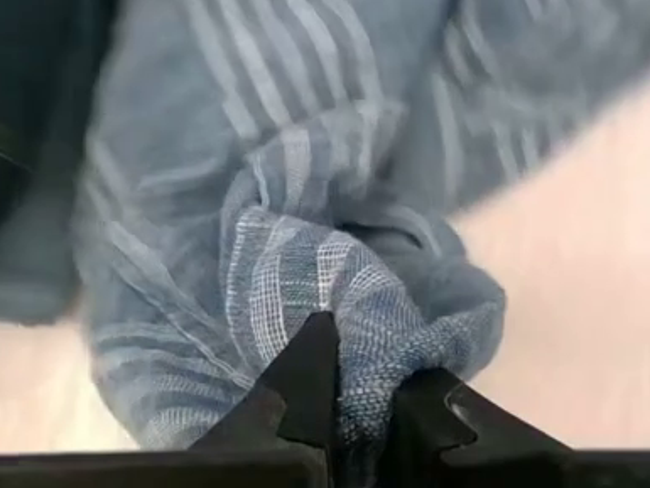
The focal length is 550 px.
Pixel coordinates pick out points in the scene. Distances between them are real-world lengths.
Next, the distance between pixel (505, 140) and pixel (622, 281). 0.102m
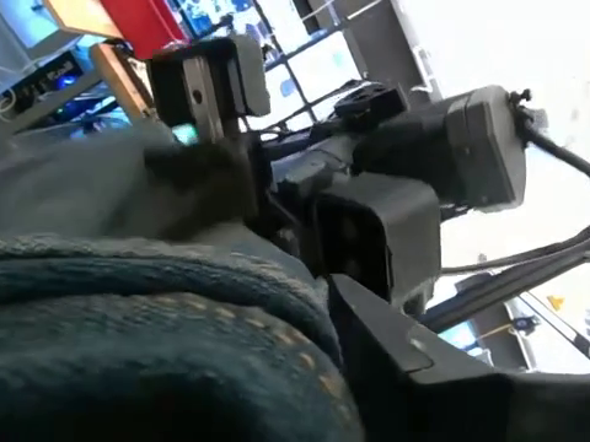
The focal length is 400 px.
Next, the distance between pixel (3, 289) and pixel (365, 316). 0.061m
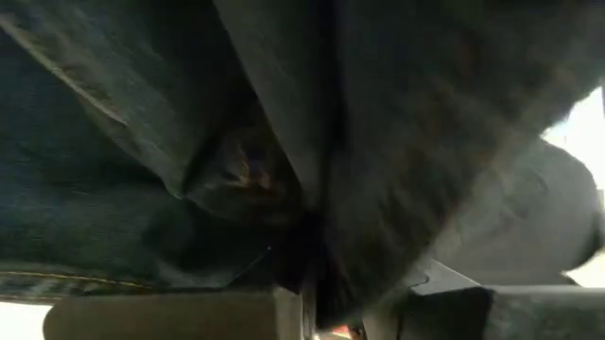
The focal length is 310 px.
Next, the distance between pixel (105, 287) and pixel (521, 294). 0.125m
